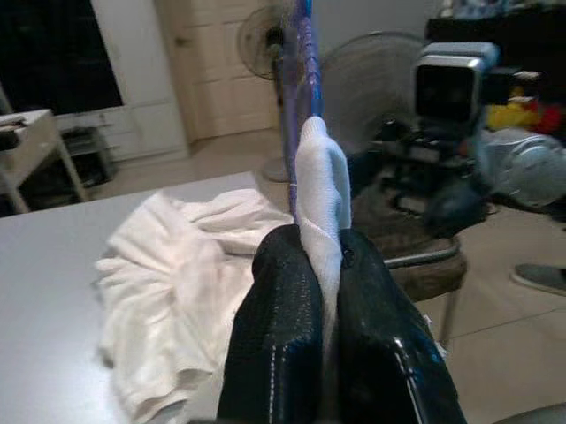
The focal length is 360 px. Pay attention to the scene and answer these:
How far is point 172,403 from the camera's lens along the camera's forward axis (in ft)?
1.122

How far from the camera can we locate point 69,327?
0.450 metres

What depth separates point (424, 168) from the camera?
0.832 feet

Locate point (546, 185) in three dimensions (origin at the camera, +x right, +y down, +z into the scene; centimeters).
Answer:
(23.0, -2.5, 31.5)

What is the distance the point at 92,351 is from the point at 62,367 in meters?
0.032

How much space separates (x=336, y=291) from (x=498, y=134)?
312mm

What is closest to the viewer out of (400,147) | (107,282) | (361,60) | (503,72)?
(503,72)

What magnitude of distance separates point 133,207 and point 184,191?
0.342 ft

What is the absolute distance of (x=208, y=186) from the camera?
0.763 m

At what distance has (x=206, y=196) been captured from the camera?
2.378ft

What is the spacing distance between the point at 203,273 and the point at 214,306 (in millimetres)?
50

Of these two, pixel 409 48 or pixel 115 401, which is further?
pixel 409 48

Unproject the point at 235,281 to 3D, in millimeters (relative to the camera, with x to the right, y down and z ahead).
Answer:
(-63, 85, 444)

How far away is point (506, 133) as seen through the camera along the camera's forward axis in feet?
1.015

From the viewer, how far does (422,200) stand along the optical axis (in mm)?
256

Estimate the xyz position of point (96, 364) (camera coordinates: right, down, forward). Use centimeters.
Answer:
(-21.2, 16.9, 39.8)

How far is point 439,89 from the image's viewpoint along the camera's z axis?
0.241 m

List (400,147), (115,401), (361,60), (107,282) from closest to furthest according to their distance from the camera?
(400,147) → (115,401) → (107,282) → (361,60)

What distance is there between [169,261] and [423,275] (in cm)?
67.4

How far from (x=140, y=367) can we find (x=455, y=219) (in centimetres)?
33.7

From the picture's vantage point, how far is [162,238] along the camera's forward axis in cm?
55.2

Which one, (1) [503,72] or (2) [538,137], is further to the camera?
(2) [538,137]
